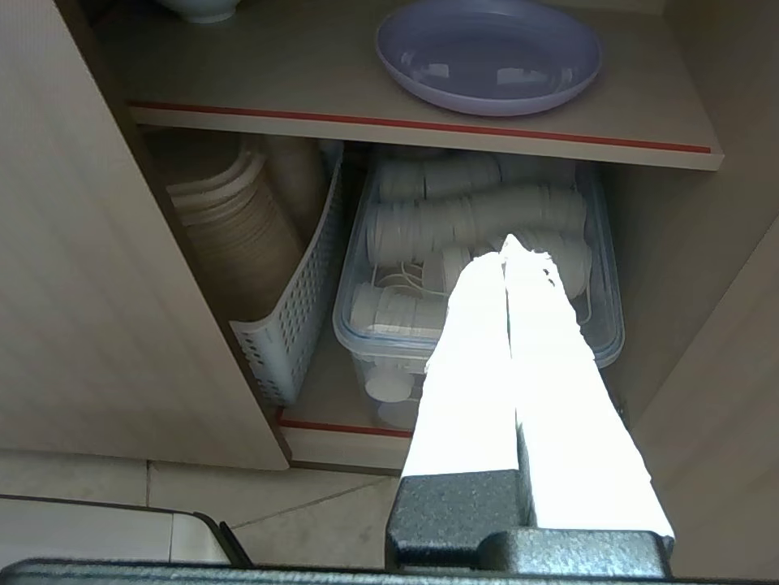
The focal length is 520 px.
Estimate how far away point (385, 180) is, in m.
0.674
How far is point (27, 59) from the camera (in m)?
0.259
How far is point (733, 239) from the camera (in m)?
0.384
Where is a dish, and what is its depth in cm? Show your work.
Location: (488, 54)
Edges: (380, 58), (601, 58)
Apparent span = 601 - 380 = 221 px
True span ≈ 19.4 cm
Distance = focal length × true span / apparent span = 520 × 19.4 / 221 = 45.6 cm
